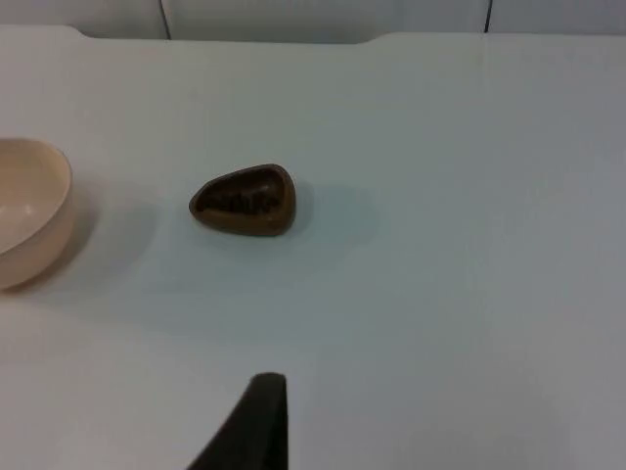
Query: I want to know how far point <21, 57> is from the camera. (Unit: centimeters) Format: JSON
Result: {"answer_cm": 74.2}
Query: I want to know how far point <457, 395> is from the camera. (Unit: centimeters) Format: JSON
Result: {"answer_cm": 41.1}
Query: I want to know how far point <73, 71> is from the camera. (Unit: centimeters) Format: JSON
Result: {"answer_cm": 71.1}
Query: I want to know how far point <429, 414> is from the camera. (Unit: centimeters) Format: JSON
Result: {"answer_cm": 40.3}
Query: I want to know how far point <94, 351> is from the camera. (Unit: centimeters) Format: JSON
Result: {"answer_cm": 45.5}
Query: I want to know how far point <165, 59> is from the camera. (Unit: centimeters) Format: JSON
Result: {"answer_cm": 71.8}
